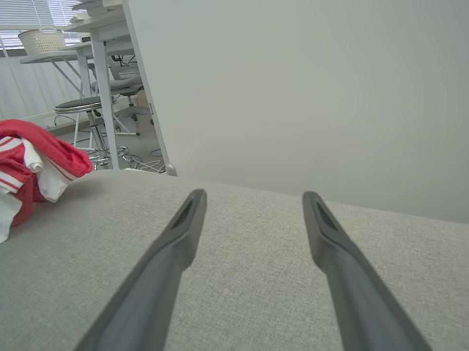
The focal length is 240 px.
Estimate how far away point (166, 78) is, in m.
0.68
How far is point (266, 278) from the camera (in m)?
0.22
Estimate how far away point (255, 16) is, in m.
0.47
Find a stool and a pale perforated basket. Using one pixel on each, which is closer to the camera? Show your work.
Stool: pixel (83, 105), depth ≈ 121.8 cm
Pale perforated basket: pixel (42, 42), depth ≈ 162.8 cm
Depths: 121.8 < 162.8
Answer: stool
